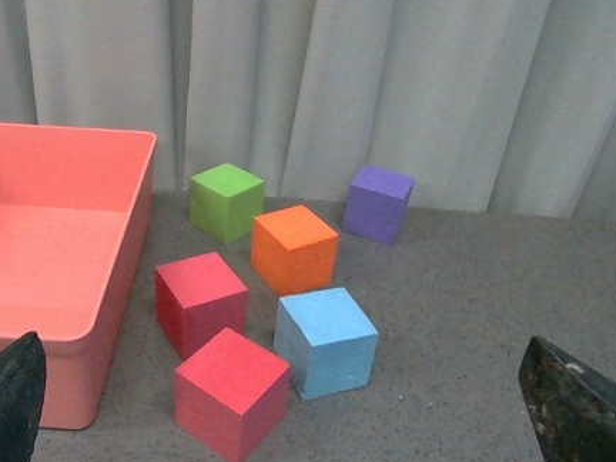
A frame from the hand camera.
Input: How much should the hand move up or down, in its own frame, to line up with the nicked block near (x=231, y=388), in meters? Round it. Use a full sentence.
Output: The gripper's vertical error to the nicked block near (x=231, y=388), expressed in its own frame, is 0.20 m down.
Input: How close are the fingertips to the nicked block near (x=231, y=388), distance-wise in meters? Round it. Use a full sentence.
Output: From the fingertips, the distance to the nicked block near (x=231, y=388) comes to 0.29 m.
